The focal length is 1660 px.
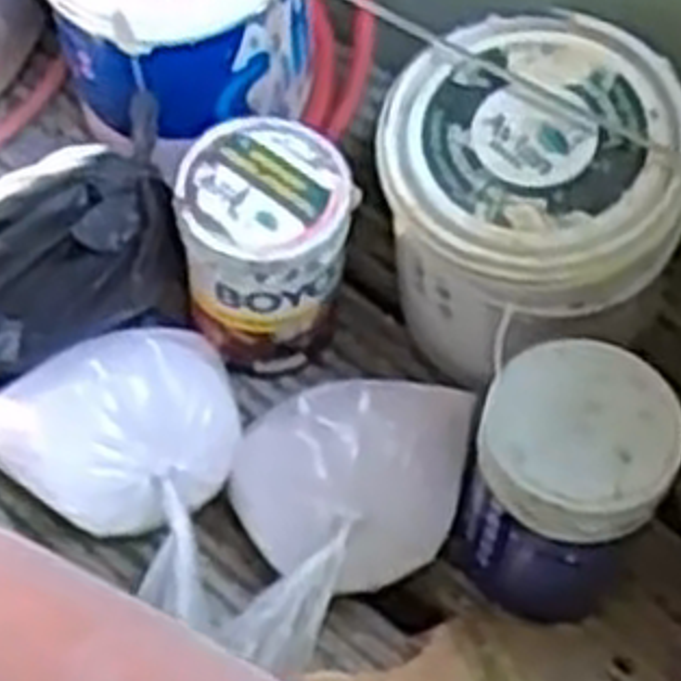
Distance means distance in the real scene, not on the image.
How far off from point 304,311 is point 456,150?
0.149 metres

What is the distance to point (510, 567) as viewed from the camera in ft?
3.390

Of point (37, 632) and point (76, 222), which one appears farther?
point (76, 222)

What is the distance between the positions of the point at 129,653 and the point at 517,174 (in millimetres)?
717

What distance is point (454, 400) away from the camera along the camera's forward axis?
1.072 metres

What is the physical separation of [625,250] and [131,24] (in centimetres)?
33.1

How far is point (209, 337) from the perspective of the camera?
1.094 meters

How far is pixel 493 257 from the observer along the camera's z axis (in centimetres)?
95.6

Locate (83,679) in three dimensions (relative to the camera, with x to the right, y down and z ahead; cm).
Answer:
(-4.3, 5.7, 28.0)

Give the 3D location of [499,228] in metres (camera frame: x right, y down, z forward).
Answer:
(0.090, -0.064, 0.953)

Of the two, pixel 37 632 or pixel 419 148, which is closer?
pixel 37 632

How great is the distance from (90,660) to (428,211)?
70.2cm

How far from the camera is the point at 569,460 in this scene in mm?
916

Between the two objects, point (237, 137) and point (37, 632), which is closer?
point (37, 632)

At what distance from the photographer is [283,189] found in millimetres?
1022

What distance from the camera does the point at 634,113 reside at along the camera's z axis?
98.1 centimetres

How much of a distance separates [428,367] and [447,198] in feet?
0.679

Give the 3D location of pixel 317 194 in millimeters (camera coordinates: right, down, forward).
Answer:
(-14, -90, 1019)

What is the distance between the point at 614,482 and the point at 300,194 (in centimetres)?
26.2

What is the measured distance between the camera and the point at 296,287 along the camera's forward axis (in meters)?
1.023

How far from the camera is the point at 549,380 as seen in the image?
3.051ft
